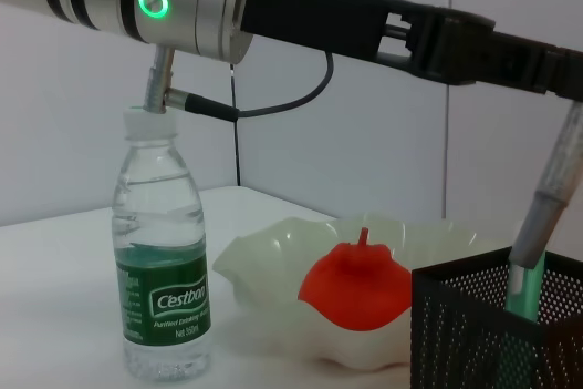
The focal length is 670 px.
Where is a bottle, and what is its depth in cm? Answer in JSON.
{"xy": [159, 269], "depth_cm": 41.4}
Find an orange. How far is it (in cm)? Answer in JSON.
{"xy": [355, 285], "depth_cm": 44.6}
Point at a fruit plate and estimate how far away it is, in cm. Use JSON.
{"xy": [262, 269], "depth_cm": 53.9}
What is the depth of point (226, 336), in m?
0.500
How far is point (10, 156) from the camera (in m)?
0.821
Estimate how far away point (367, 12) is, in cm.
27.4
